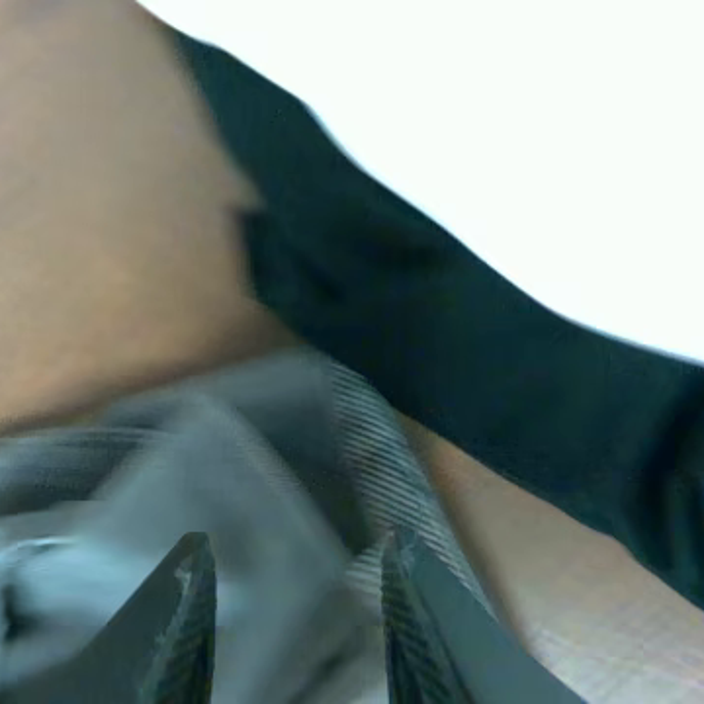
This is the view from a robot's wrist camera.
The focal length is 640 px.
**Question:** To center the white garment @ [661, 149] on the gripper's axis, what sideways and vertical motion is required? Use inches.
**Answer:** It's 3.6 inches right and 2.0 inches up.

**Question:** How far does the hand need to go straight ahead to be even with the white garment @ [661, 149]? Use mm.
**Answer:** Still 93 millimeters.

